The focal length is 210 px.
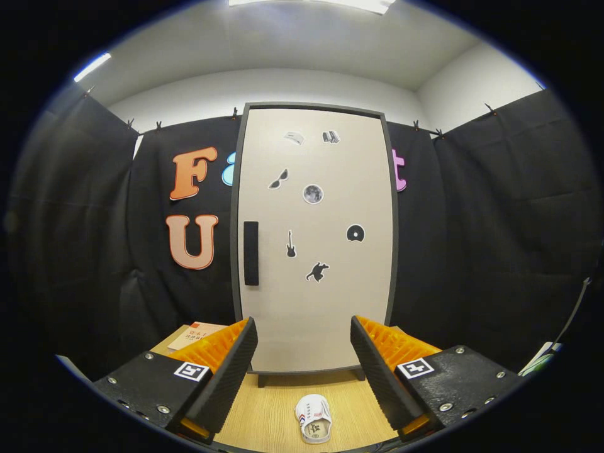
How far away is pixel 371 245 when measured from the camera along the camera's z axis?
1.438 feet

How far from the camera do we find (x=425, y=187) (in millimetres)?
1071

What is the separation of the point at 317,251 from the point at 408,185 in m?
0.958

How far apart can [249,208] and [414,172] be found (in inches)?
43.67

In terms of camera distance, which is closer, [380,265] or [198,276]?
[380,265]

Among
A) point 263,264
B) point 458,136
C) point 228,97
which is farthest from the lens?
point 228,97

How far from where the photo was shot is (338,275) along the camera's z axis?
428 millimetres

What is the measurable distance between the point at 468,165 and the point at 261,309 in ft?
4.263

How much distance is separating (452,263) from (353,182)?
1.028 meters

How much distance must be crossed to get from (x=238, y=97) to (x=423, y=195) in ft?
4.932

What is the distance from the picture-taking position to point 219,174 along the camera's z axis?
988mm

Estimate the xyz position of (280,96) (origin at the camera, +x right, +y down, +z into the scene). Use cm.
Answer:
(-16.3, -110.8, 123.4)

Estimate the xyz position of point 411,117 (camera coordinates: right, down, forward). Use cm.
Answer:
(91.0, -106.5, 132.8)

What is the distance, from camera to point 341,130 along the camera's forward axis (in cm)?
44.8

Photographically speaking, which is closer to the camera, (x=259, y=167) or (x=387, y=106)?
(x=259, y=167)

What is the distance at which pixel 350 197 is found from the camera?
0.440 meters

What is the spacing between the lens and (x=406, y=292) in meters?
1.035

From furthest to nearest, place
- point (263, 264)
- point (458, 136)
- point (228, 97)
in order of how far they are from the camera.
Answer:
point (228, 97) > point (458, 136) > point (263, 264)

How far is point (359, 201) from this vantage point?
0.441 m

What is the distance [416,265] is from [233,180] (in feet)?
3.591

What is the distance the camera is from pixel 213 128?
3.319 ft

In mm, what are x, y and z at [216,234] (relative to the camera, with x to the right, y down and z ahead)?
(-430, 45, 969)
